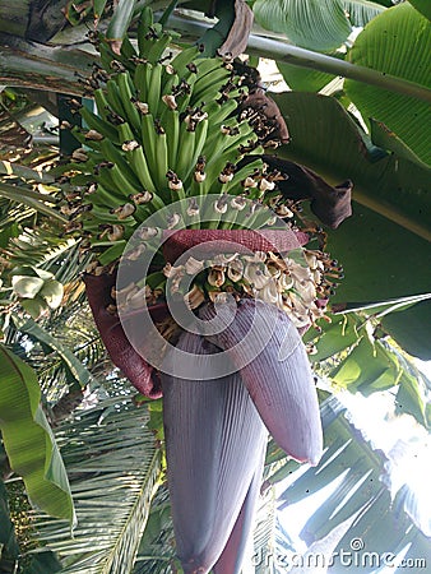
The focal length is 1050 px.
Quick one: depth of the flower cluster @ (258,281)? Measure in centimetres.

117.1 centimetres

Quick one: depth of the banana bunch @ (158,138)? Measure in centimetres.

122.6 centimetres

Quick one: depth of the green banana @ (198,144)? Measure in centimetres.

126.1 centimetres

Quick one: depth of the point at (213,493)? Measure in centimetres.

103.2 centimetres

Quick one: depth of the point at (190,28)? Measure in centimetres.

155.2 centimetres

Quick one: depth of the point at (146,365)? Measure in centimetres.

120.6 centimetres

